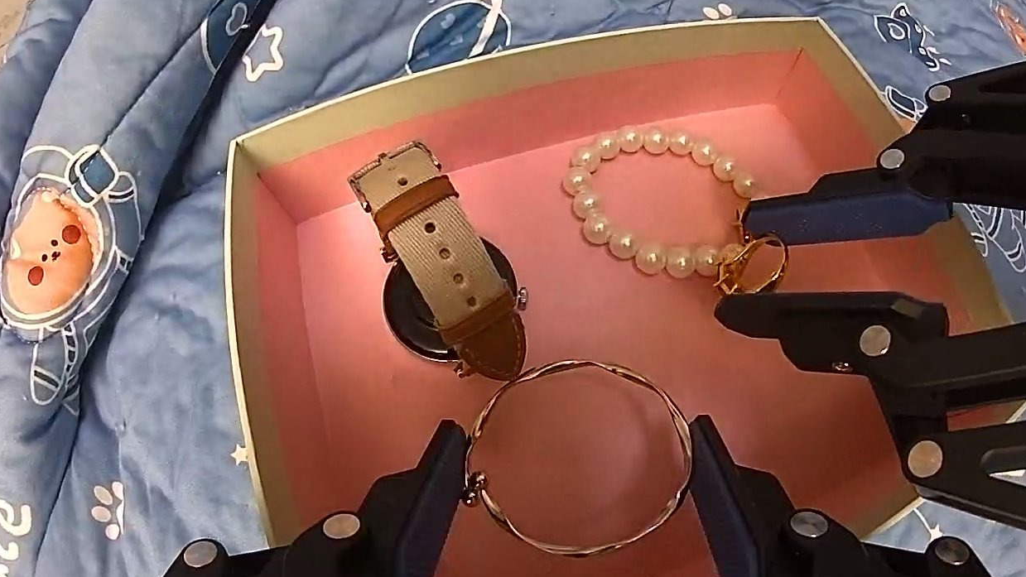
- What is the true length of the brown-strapped watch at (x=406, y=193), not its size in pixels?
A) 0.214 m B) 0.058 m C) 0.031 m D) 0.112 m
- B) 0.058 m
- Is the box at (x=337, y=410) or is the brown-strapped watch at (x=406, y=193) the farther one from the camera?
A) the brown-strapped watch B) the box
- B) the box
- For a 0.04 m opening, is the brown-strapped watch at (x=406, y=193) narrow enough?
A) No B) Yes
- B) Yes
